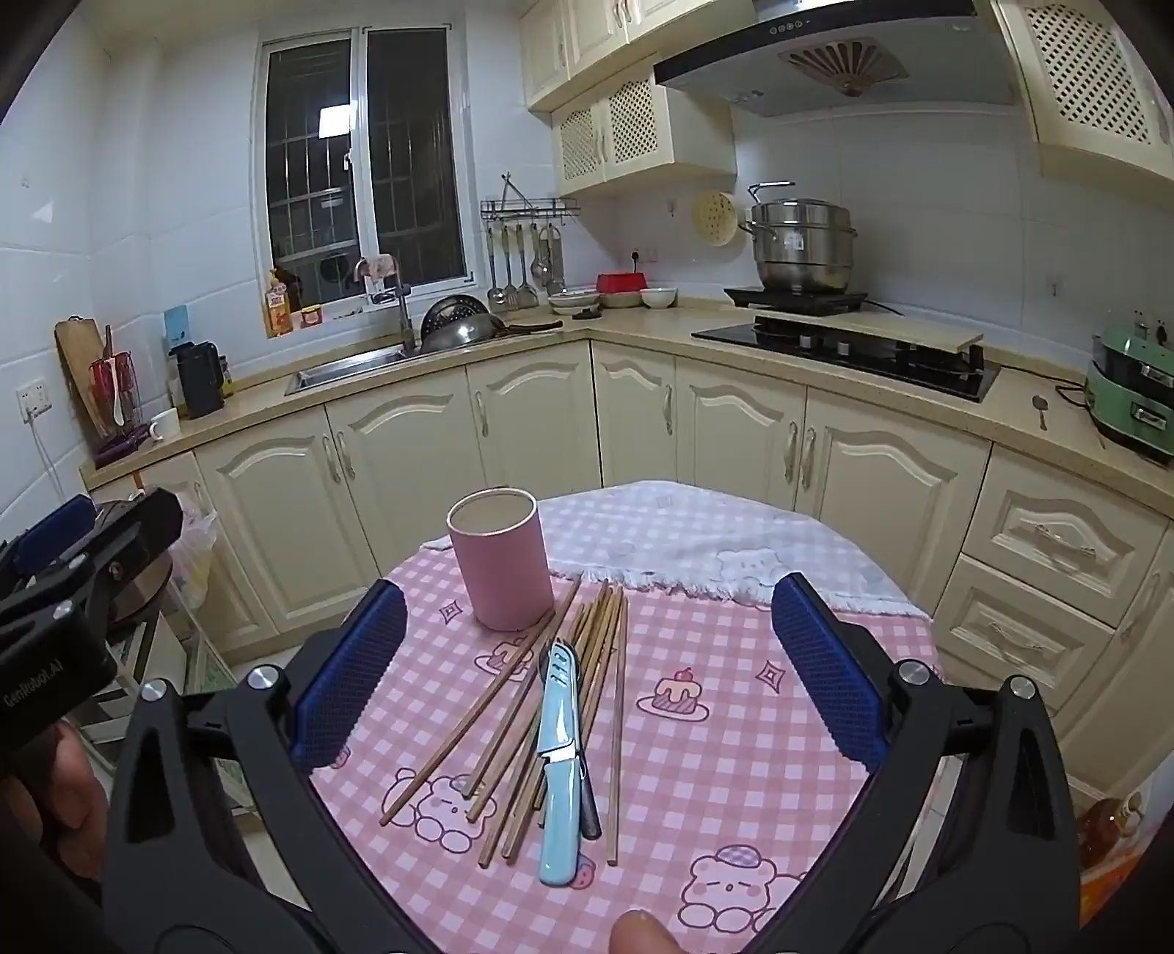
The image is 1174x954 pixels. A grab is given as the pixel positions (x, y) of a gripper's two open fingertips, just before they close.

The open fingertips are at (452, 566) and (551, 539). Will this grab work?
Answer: Yes

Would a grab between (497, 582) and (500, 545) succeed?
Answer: Yes

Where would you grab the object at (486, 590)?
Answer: [[450, 565], [551, 545]]

